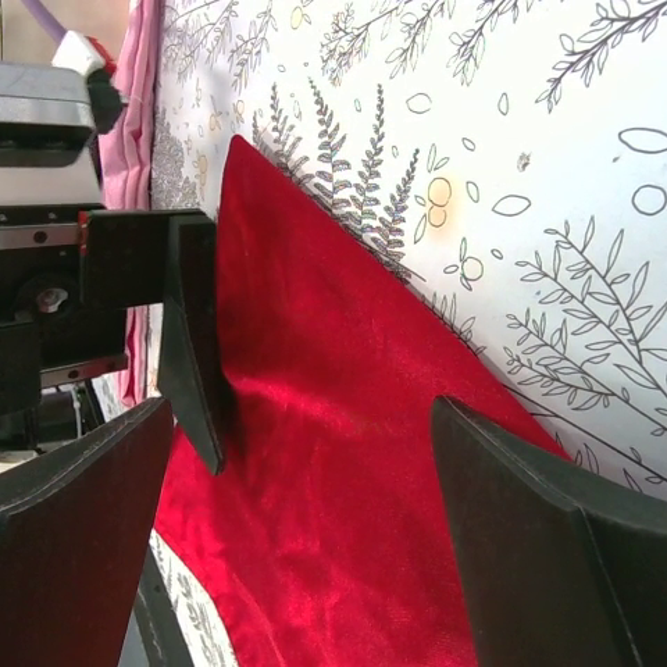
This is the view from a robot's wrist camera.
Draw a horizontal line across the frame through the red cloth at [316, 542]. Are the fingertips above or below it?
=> above
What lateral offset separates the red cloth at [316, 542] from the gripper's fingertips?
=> 0.2 inches to the right
